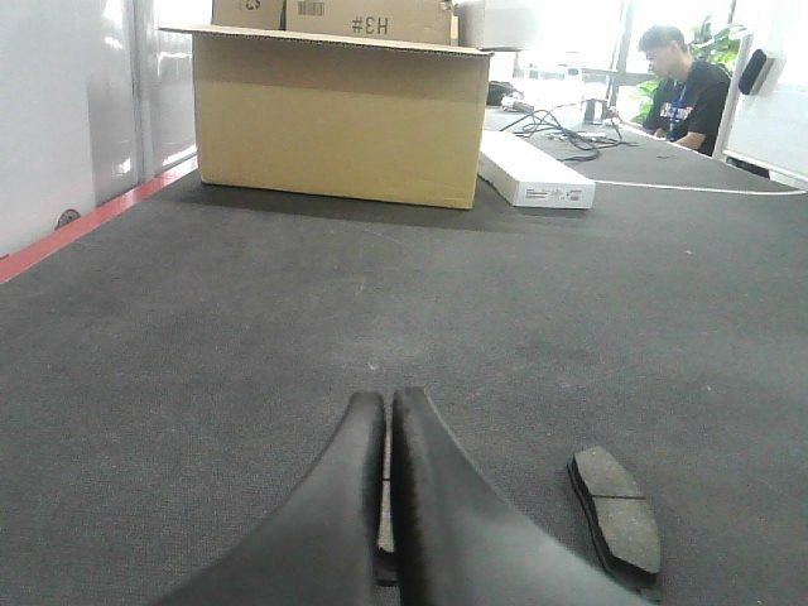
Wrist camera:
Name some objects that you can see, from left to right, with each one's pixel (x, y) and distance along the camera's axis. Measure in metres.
1. cardboard box: [328, 115]; 0.979 m
2. white box: [524, 174]; 1.103 m
3. black cable: [581, 144]; 1.878 m

